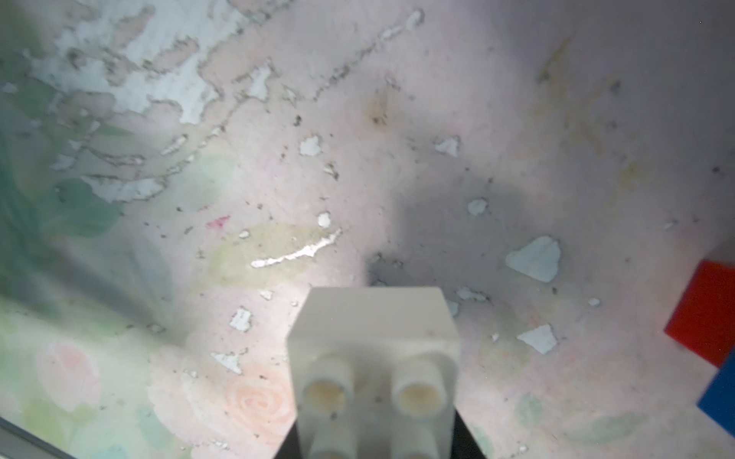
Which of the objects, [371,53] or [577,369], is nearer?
[371,53]

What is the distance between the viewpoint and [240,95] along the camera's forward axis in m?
0.088

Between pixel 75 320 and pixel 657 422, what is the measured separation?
0.276 meters

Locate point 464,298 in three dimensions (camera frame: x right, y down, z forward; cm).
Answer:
(3.9, 2.4, 10.7)

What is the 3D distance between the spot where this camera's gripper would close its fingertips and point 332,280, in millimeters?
39

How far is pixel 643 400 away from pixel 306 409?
0.157m

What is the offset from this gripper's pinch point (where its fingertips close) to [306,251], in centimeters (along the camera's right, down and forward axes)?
(-2.6, -4.5, 0.9)

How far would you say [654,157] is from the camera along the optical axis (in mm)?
88

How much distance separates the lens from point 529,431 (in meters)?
0.127

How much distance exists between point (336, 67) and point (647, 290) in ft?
0.467

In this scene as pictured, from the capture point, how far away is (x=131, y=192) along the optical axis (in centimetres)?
10.0

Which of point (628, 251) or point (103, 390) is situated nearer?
point (628, 251)

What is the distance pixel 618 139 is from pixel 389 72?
3.15 inches

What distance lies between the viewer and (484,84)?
3.32 inches

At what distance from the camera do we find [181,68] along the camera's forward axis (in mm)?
87

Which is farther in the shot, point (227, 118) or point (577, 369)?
point (577, 369)

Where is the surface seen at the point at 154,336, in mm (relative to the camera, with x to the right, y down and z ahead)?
(-101, 43, 120)

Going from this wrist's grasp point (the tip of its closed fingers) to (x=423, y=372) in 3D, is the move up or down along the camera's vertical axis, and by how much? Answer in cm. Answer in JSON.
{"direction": "up", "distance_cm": 2.4}

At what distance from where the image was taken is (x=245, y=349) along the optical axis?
12.0 cm

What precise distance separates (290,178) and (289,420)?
0.114 meters

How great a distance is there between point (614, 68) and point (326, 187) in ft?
0.329

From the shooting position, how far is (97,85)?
89mm

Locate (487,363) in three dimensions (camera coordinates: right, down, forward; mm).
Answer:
(53, 53, 116)

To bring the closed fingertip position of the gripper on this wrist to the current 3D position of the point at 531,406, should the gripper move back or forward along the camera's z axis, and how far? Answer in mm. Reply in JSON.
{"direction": "forward", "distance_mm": 27}

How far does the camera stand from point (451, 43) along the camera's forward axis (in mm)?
82
